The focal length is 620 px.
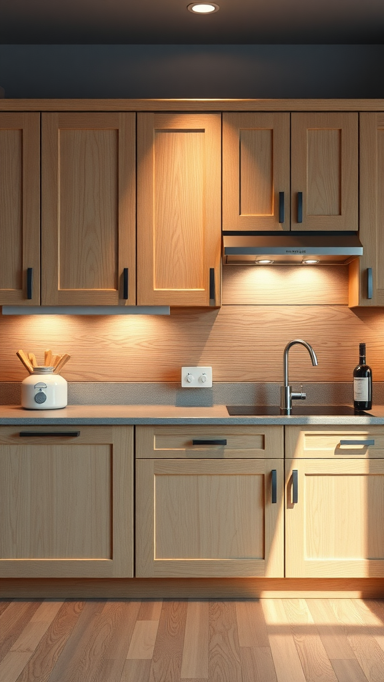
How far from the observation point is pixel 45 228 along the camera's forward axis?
298 centimetres

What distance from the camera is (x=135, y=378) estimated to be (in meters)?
3.28

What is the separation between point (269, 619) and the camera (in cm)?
257

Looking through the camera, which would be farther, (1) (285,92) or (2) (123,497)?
(1) (285,92)

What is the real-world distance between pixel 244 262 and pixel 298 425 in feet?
3.01

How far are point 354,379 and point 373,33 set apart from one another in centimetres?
180

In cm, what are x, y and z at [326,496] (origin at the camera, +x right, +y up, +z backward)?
(59, -69, -273)

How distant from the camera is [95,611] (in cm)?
266

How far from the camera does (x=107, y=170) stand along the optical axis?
9.80ft

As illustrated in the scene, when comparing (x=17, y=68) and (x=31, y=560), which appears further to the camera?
(x=17, y=68)

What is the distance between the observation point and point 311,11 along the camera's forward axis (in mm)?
2967

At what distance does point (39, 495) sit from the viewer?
2.74m

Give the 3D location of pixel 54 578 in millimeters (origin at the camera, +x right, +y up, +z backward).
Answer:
(-624, -1078, -2797)

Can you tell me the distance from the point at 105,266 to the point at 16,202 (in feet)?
1.74

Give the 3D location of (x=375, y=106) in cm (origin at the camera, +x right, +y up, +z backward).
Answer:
(88, 113, -297)

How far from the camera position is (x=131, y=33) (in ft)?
10.5

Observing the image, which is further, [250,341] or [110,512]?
[250,341]

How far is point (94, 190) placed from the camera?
2.99 m

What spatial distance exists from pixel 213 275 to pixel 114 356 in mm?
723

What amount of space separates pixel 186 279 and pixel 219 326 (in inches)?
16.2

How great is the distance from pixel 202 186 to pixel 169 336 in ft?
2.64
